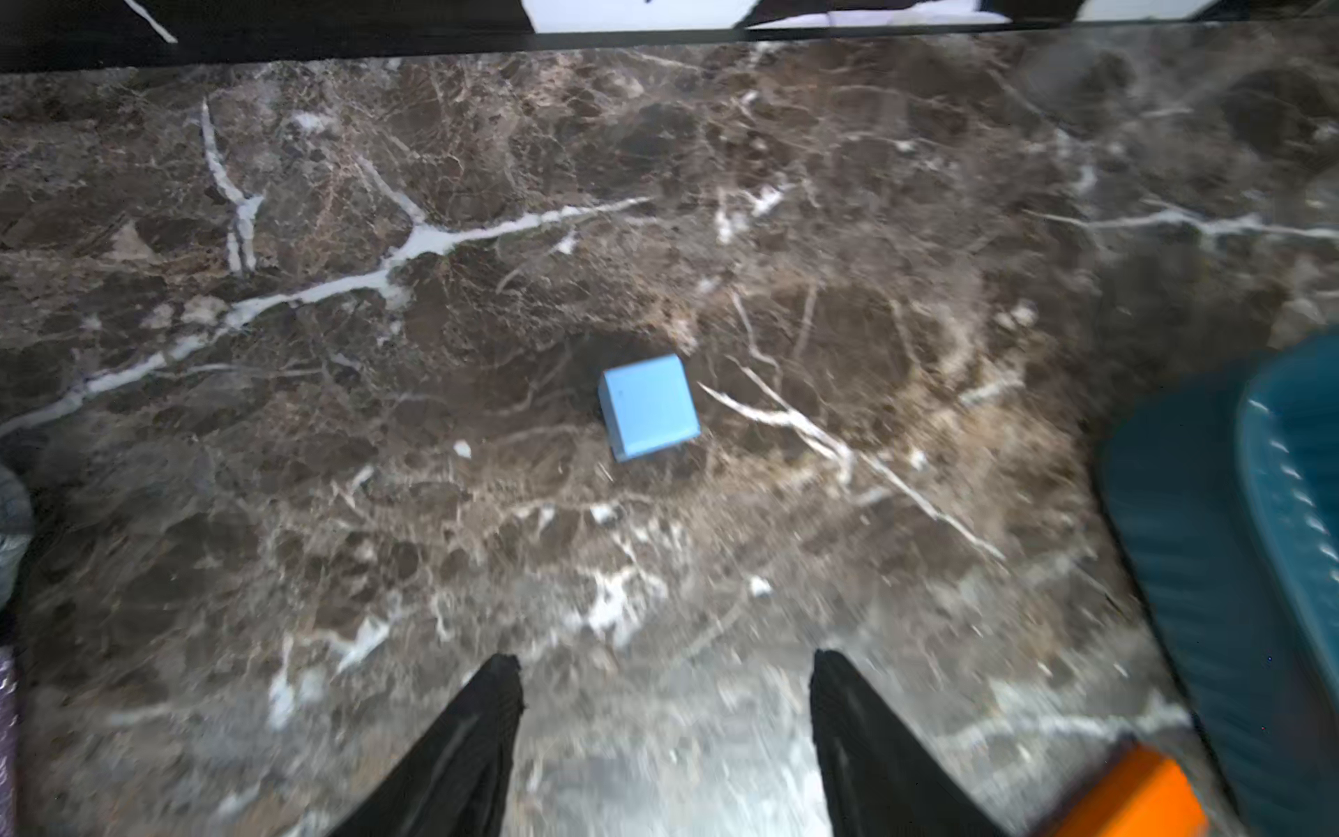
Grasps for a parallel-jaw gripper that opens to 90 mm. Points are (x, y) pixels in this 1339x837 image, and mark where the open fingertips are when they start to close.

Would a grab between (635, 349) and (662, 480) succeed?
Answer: Yes

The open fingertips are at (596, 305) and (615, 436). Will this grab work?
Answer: No

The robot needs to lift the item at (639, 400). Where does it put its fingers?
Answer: [[580, 432], [699, 399]]

